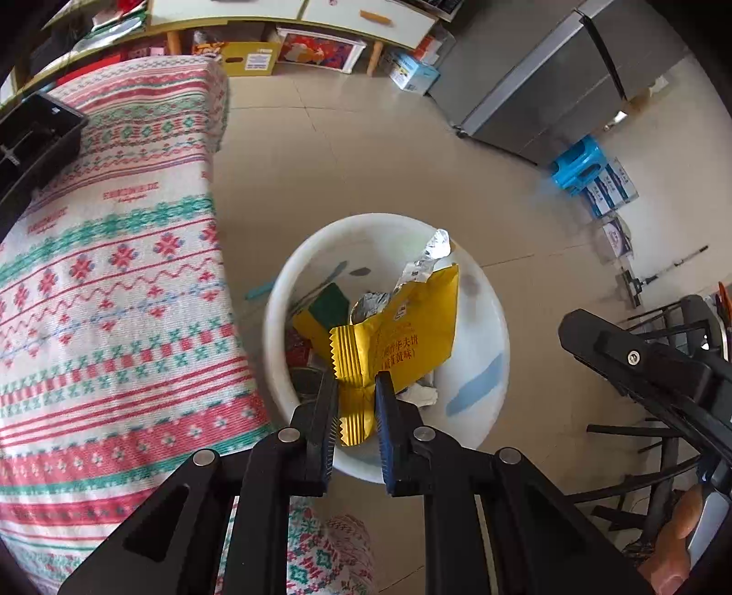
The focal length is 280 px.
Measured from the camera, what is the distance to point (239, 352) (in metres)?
0.14

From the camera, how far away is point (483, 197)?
0.93m

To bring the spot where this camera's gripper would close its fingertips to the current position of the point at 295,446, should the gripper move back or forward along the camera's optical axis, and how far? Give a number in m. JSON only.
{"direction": "back", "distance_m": 0.059}

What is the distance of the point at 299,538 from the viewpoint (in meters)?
0.11

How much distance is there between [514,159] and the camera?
4.175ft

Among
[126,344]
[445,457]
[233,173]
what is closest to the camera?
[445,457]

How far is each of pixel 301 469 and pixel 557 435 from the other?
1066 millimetres

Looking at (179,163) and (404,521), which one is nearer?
(179,163)

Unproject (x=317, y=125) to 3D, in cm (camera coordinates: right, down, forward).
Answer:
(-11.7, -53.1, 68.3)

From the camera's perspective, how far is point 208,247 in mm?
145

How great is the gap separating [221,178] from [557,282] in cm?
129.1

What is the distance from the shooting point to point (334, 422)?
8.9 cm

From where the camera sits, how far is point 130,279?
4.62 inches

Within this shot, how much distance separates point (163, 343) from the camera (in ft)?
0.39

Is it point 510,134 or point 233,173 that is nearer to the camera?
point 233,173

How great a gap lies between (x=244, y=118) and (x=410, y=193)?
1.695ft

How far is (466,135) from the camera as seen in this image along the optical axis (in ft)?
3.32

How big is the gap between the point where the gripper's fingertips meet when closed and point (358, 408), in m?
0.01

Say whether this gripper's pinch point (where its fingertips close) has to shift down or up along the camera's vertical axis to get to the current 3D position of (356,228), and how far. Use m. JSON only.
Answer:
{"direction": "up", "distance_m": 0.092}

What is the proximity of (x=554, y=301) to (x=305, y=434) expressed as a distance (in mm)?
1187

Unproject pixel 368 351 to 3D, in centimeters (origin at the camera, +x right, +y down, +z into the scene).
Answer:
(0.5, 1.8, 11.9)

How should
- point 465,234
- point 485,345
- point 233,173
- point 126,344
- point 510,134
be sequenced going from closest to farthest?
point 126,344 → point 485,345 → point 233,173 → point 465,234 → point 510,134

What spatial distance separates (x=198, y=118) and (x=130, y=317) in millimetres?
173

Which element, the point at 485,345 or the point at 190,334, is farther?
the point at 485,345

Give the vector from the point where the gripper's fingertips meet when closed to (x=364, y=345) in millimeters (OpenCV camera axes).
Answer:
(3, -19, -12)

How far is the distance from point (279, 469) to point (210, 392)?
3.22 inches

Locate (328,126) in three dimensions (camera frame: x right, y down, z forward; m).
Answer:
(-0.086, -0.539, 0.701)
